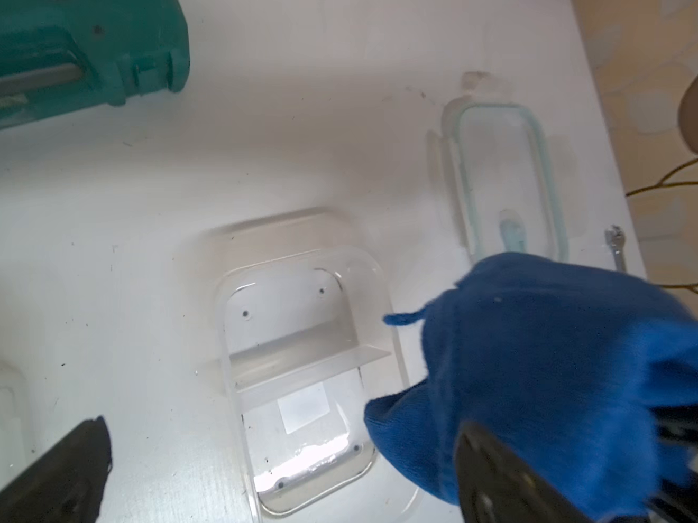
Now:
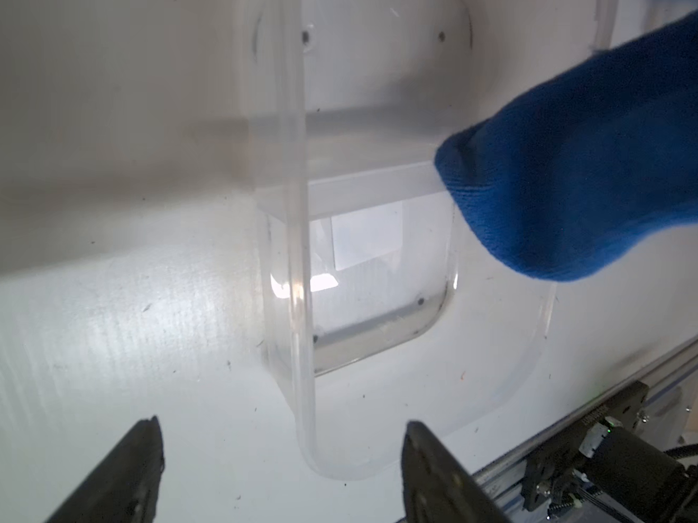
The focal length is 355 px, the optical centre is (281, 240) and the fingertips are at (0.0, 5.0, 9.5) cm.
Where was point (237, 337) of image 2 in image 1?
[229, 488]
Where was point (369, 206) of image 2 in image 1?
[300, 389]
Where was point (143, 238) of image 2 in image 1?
[171, 431]
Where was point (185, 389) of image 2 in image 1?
out of view
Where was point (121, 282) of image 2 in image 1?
[161, 459]
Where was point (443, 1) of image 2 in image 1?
[318, 275]
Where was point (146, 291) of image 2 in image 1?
[174, 463]
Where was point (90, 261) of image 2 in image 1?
[146, 448]
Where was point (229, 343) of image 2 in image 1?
[223, 492]
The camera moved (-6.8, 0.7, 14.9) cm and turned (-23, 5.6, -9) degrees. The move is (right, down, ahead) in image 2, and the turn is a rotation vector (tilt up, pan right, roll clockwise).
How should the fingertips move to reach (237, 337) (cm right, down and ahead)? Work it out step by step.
In image 1: (229, 488)
Lens distortion: small
With the camera's turn undone = (229, 488) rotated by (23, -5.6, 9) degrees = (181, 307)
Parallax in x = 181 - 237 = -56 px
Pixels from centre = 181 - 281 = -100 px
Depth = (focal length * move right - pixels from centre * move ahead) / parallax = (355 * (-6.8) - (-100) * 14.9) / (-56) = (-2414 - (-1490)) / (-56) = -924 / (-56) = 16.5 cm
Right of the camera ≈ -2.0 cm
Down from the camera ≈ 4.2 cm
Offset = (right, down, depth) - fingertips = (-2.0, 4.2, 16.5) - (0.0, 5.0, 9.5) = (-2.0, -0.8, 7.0) cm
Between the fingers? no
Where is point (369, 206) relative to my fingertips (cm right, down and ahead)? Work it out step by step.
In image 1: (300, 389)
Lens distortion: small
With the camera's turn undone = (300, 389) rotated by (23, -5.6, 9) degrees = (254, 238)
Parallax in x = 254 - 369 = -115 px
Pixels from centre = 254 - 281 = -27 px
Depth = (focal length * move right - pixels from centre * move ahead) / parallax = (355 * (-6.8) - (-27) * 14.9) / (-115) = (-2414 - (-402.3)) / (-115) = -2011.7 / (-115) = 17.5 cm
Right of the camera = (x - centre x) * depth / focal length = (369 - 281) * 17.5 / 355 = 4.3 cm
Down from the camera = (y - centre y) * depth / focal length = (206 - 240) * 17.5 / 355 = -1.7 cm
Offset = (right, down, depth) - fingertips = (4.3, -1.7, 17.5) - (0.0, 5.0, 9.5) = (4.3, -6.7, 8.0) cm
Between the fingers? no
